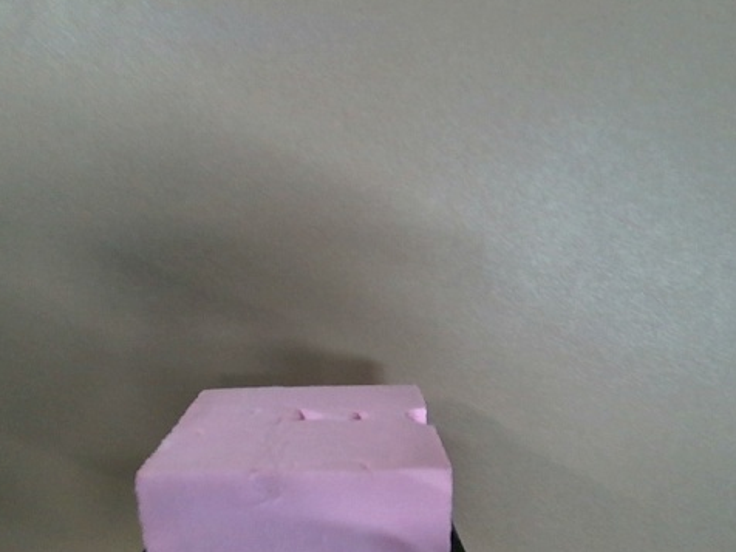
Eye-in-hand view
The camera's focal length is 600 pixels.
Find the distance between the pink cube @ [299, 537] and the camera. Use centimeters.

Roughly 11.1 centimetres.

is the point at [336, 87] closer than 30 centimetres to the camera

Yes.

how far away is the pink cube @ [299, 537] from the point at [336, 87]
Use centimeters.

Around 13.6 centimetres.

